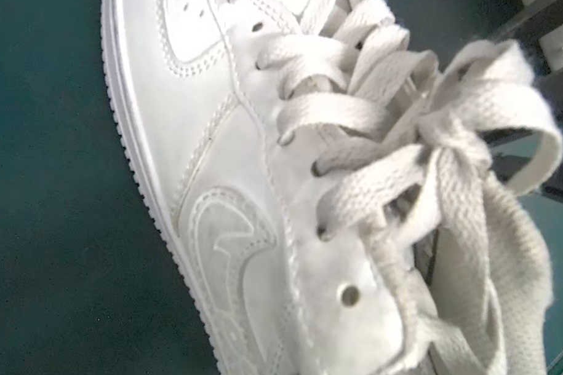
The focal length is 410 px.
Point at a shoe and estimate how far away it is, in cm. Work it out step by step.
Location: (301, 116)
Edge pixels: (177, 265), (553, 121)
Apparent span = √((553 − 177)² + (265 − 121)²) = 403 px
Physical span ≈ 11.6 cm
Distance = focal length × physical span / apparent span = 410 × 11.6 / 403 = 11.8 cm
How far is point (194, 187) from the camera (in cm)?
13.3
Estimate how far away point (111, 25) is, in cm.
14.6
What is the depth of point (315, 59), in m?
0.129
